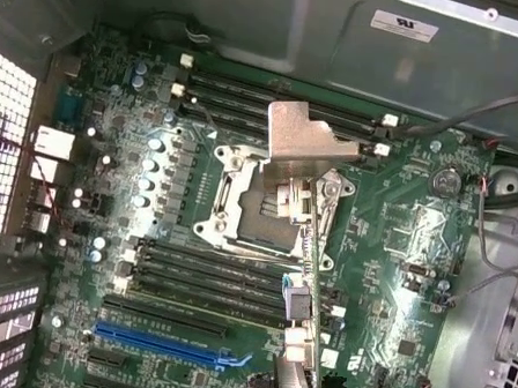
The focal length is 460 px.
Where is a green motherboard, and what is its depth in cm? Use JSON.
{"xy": [163, 325], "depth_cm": 32.8}
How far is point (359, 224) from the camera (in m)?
0.327
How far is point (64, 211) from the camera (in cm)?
31.8
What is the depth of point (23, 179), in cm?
29.1
